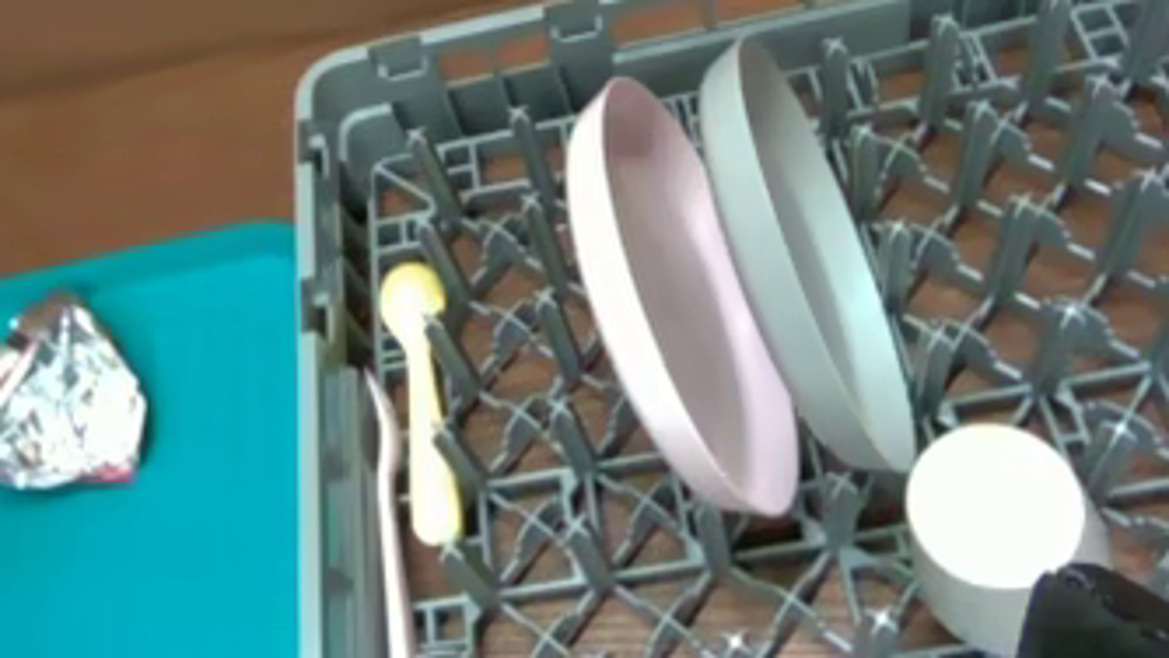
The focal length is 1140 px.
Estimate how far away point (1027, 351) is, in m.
0.522
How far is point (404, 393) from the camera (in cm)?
55.3
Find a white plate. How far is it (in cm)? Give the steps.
Location: (670, 313)
Edges: (595, 100), (751, 513)
Span in pixels = √((751 − 595)² + (513 − 100)²) = 441 px
Physical span ≈ 15.9 cm
Depth = focal length × physical span / span in pixels = 1140 × 15.9 / 441 = 41.1 cm
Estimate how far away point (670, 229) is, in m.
0.461
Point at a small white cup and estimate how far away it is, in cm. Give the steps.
Location: (995, 526)
Edges: (922, 598), (1065, 459)
Span in pixels = √((1065 − 922)² + (598 − 459)²) = 199 px
Physical span ≈ 7.2 cm
Depth = focal length × physical span / span in pixels = 1140 × 7.2 / 199 = 41.2 cm
